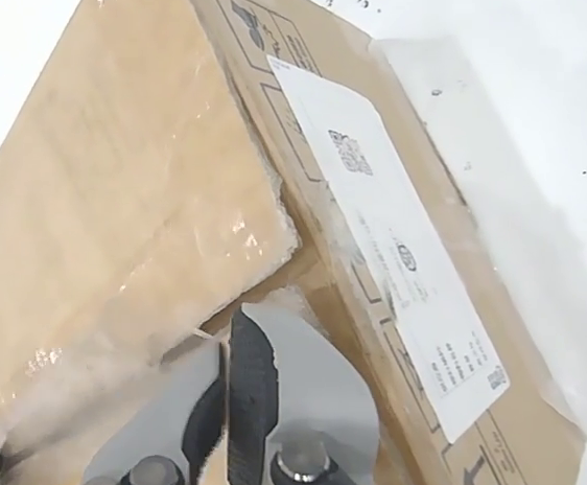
Q: What distance separates the spot at column 409, row 199 from the camera? (Unit: centimeters)
A: 20.6
Q: The spot at column 462, row 456 closer than the white shipping label at column 390, row 229?
A: yes
Q: What's the depth to the spot at column 496, row 188? (Unit: centimeters)
A: 26.1
Q: Determine whether the spot at column 311, row 313 is positioned farther from the camera than the spot at column 518, row 394.
A: no
Q: So how far away from us is the spot at column 384, row 107 in this picture? (Unit: centimeters)
A: 23.7
